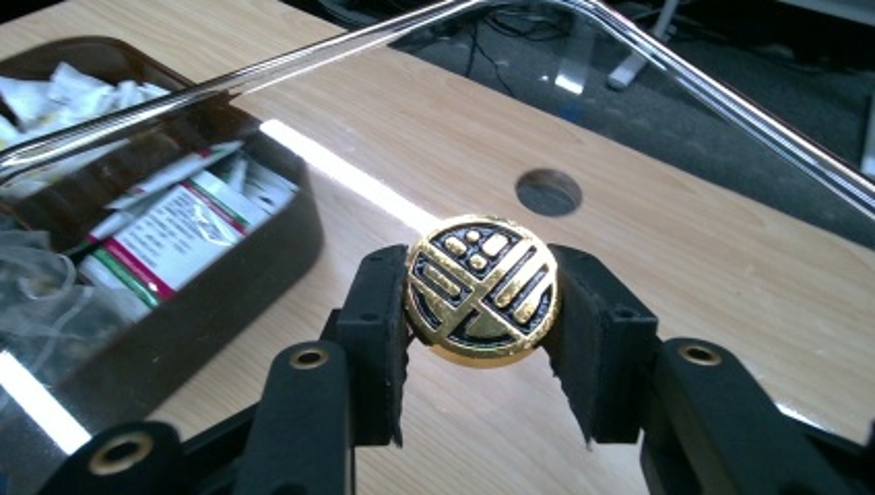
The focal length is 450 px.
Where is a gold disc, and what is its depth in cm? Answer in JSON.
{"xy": [481, 291], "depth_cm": 8.6}
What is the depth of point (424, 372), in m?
0.250
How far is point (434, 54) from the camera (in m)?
1.627
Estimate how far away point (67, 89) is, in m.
0.320
